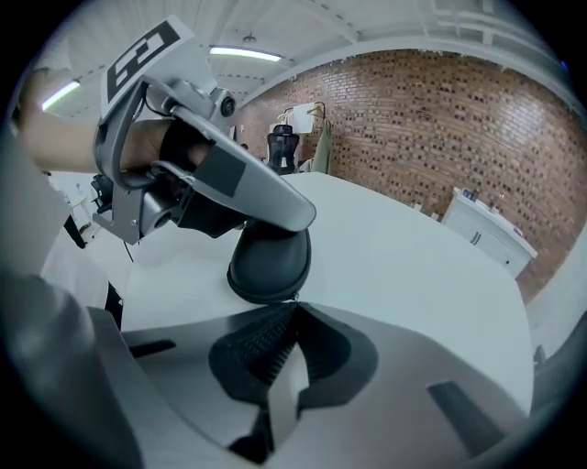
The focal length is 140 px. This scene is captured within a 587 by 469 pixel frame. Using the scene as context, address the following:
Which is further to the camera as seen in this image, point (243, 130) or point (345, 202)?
point (243, 130)

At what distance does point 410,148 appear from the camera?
1.233m

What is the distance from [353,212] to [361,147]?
208.1cm

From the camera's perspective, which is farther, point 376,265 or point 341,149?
point 341,149

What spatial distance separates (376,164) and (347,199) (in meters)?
1.892

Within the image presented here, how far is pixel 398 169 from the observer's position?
1.459 meters

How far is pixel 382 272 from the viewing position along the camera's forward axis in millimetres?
161

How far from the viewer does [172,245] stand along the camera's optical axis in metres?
0.177

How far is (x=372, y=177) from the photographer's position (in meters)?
1.787

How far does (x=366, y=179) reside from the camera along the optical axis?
1.881 meters

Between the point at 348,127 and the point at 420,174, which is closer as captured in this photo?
the point at 420,174

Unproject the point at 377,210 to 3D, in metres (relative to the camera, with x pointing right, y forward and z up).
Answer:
(0.193, 0.299, 0.059)

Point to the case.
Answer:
(271, 261)

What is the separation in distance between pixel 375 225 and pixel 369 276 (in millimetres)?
132

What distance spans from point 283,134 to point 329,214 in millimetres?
2085

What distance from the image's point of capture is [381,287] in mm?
144

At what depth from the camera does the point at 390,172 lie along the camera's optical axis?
1.559 m

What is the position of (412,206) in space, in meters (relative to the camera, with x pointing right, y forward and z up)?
(1.505, 1.472, 0.370)
